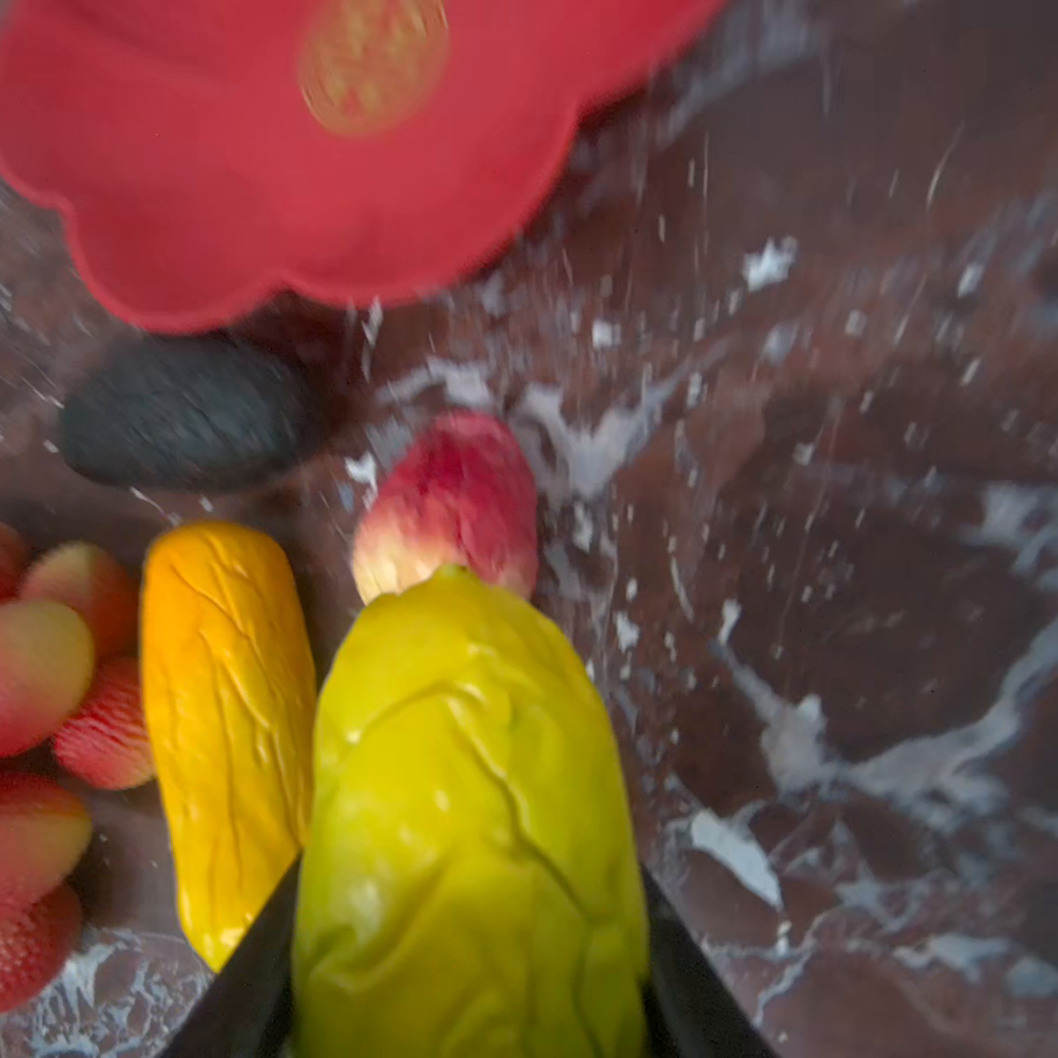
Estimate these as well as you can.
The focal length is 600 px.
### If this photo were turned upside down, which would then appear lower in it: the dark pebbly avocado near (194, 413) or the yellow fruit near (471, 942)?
the dark pebbly avocado

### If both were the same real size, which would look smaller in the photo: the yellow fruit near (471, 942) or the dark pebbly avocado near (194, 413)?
the dark pebbly avocado

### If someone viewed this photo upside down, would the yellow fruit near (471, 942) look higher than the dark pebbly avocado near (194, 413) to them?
yes

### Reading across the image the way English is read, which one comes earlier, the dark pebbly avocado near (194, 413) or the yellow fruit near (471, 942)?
the dark pebbly avocado

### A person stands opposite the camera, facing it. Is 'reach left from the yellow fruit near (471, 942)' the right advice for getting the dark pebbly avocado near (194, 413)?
no

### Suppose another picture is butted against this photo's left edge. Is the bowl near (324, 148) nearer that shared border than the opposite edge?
yes

